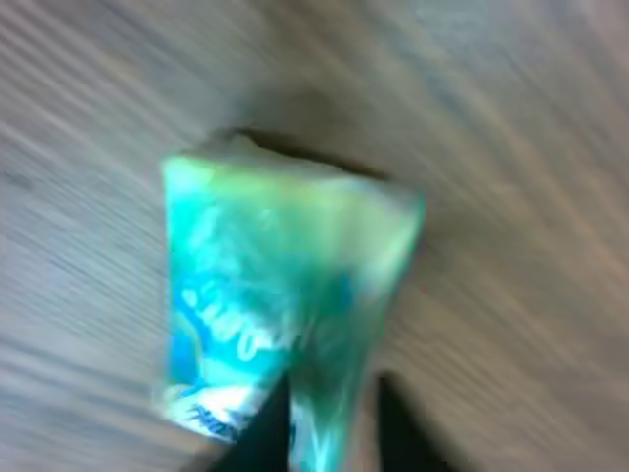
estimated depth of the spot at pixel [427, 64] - 9.9 cm
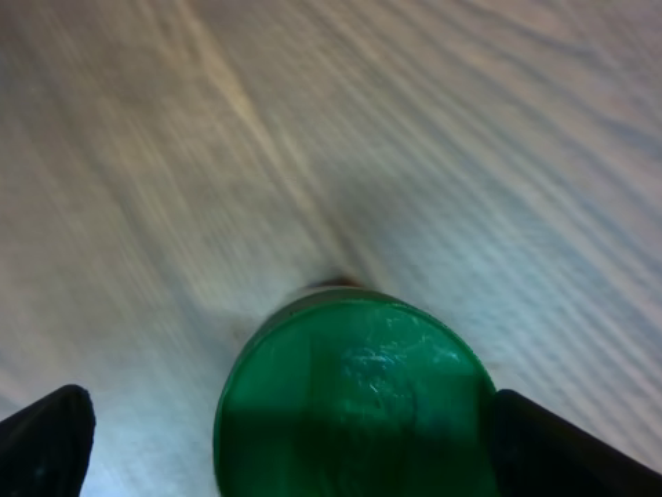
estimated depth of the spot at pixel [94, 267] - 19.2 cm
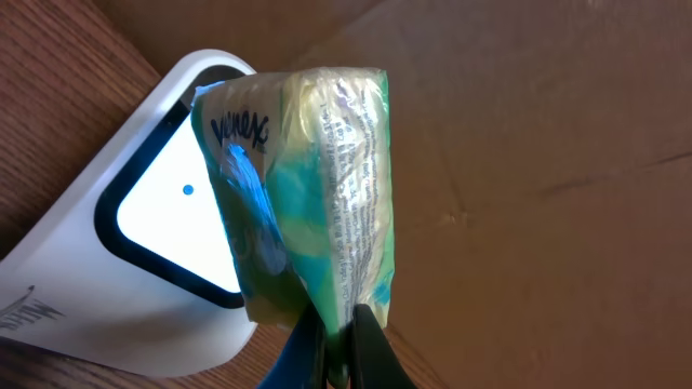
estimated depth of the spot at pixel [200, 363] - 14.6 cm
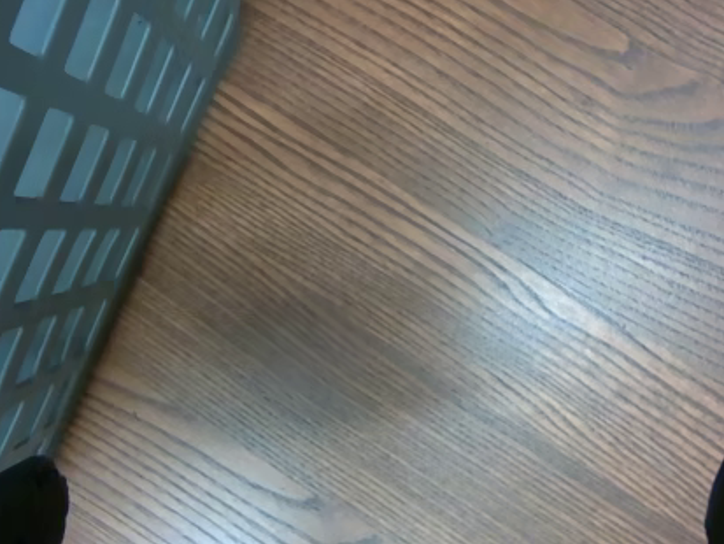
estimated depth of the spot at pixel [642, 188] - 28.4 cm
